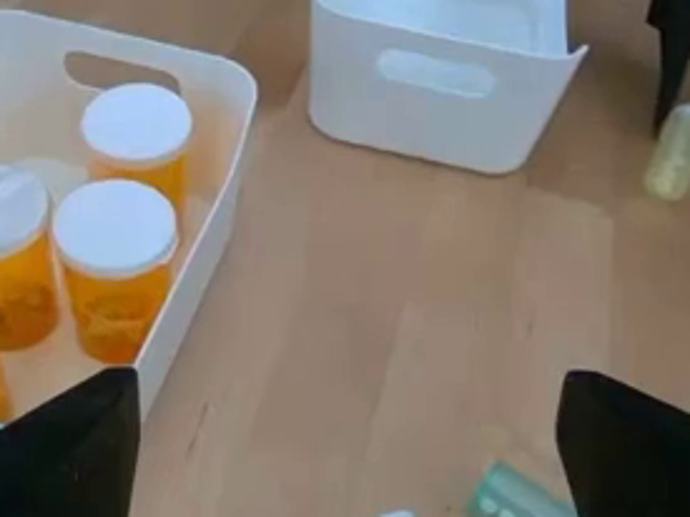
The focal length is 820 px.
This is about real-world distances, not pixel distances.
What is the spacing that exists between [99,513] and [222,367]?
0.865 ft

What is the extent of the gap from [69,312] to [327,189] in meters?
0.15

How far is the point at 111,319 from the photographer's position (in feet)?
1.02

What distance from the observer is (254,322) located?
1.207 feet

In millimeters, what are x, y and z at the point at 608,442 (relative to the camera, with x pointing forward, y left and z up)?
(95, -30, -21)

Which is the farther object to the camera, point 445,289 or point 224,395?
point 445,289

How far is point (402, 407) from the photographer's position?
0.35m

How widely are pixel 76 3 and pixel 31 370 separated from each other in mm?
294

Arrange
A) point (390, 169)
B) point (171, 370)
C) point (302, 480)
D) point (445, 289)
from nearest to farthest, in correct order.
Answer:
1. point (302, 480)
2. point (171, 370)
3. point (445, 289)
4. point (390, 169)

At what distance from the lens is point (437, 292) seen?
1.304ft

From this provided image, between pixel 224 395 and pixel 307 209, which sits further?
pixel 307 209

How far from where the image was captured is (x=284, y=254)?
399mm

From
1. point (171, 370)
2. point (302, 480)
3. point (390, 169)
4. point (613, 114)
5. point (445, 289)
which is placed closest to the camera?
point (302, 480)

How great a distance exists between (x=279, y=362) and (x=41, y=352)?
10.2 cm

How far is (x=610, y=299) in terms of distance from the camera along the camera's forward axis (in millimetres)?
413

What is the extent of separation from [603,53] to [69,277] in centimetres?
41.3

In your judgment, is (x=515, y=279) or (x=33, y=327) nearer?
(x=33, y=327)

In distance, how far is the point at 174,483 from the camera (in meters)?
0.31

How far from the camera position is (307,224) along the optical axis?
16.34 inches

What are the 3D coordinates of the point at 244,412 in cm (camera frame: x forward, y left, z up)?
(33.5, 4.3, -6.4)

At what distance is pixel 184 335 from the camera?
347 mm

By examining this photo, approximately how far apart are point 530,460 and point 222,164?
184 millimetres

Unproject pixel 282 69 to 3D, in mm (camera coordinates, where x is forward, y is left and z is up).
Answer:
(505, 40, 117)
